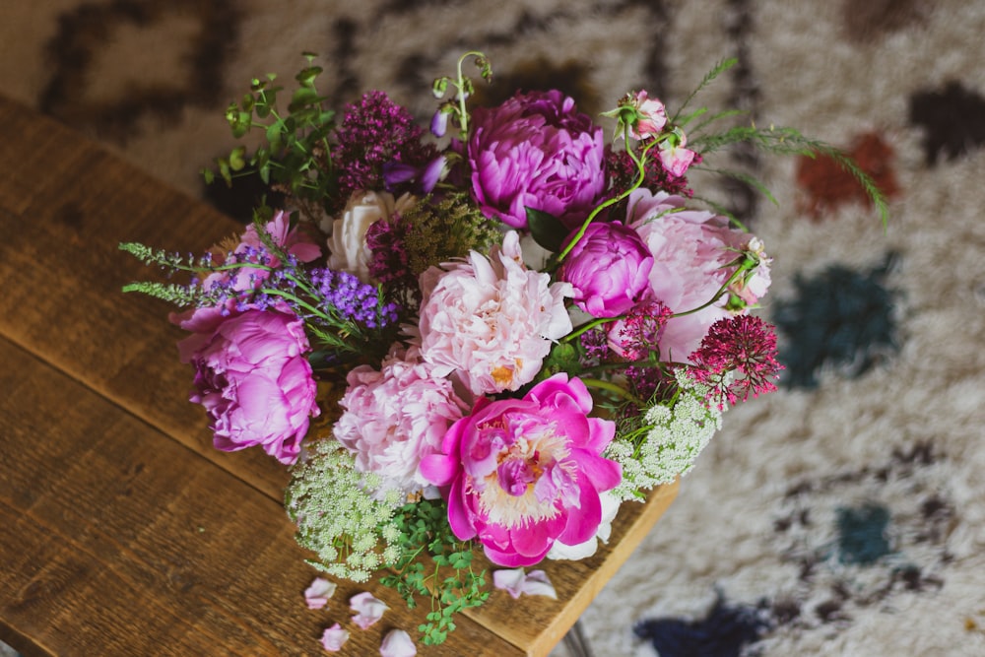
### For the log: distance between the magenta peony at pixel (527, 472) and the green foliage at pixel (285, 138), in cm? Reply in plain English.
Somewhere around 31.5 cm.

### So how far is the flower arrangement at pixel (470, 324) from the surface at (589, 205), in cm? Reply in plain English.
approx 14.0 cm

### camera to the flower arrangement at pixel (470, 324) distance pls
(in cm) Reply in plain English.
It's 75.5 cm away.

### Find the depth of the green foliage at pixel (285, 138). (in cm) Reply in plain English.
Depth: 88.7 cm.

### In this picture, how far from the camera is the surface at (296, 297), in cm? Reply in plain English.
About 81.4 cm.

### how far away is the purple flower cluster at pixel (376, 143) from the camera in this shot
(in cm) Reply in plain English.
Maybe 86.5 cm.

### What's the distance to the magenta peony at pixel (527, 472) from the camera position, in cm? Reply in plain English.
74.3 cm.

